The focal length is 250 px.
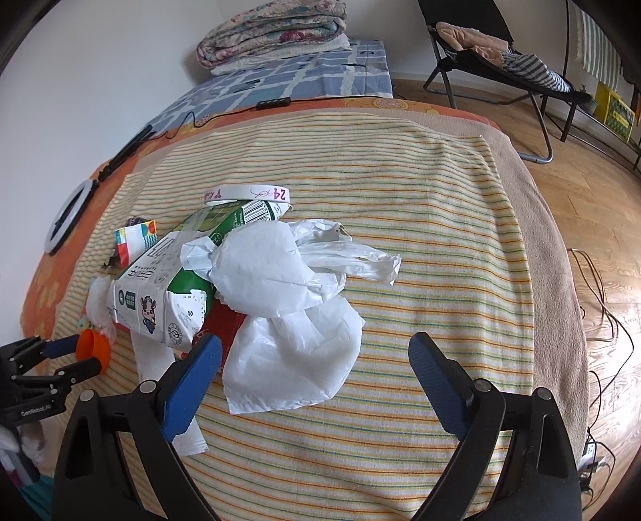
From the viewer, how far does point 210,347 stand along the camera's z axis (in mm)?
95

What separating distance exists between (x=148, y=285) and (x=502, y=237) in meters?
0.264

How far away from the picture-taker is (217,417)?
13.6 centimetres

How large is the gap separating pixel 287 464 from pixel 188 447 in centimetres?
6.8

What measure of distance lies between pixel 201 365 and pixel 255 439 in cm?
8.1

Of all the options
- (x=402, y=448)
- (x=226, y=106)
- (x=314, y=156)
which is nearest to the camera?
(x=402, y=448)

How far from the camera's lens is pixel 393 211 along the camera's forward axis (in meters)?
0.194

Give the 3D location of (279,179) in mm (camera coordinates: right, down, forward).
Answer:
(-37, -88, 239)

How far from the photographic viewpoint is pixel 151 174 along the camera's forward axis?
12.13 inches

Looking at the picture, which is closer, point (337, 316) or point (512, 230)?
point (337, 316)

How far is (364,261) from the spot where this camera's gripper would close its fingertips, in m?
0.047

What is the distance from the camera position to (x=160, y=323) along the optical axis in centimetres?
10.5

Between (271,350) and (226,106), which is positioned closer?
(271,350)

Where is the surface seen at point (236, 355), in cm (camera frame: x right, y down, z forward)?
(-4.1, 4.7, 12.0)

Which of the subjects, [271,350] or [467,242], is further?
[467,242]

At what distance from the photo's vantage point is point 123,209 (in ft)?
0.957

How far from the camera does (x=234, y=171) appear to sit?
262mm

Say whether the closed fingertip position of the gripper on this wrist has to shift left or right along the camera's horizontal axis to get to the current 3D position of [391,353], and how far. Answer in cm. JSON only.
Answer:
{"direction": "right", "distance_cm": 4.7}

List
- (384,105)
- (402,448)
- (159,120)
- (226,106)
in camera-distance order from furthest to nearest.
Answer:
1. (159,120)
2. (226,106)
3. (384,105)
4. (402,448)

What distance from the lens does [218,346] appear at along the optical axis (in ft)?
0.341

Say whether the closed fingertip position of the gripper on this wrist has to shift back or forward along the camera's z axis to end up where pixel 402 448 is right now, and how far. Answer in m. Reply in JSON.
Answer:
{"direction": "back", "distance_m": 0.020}

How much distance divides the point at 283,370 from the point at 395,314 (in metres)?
0.081

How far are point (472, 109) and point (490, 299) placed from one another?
4.309 feet

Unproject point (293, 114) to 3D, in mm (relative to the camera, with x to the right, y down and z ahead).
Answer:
(-31, -222, 310)

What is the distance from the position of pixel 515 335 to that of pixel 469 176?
16.3cm

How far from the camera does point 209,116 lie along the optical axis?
1.454 ft

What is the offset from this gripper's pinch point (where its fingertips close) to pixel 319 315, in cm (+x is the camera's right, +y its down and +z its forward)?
(0.1, -1.1, 0.0)
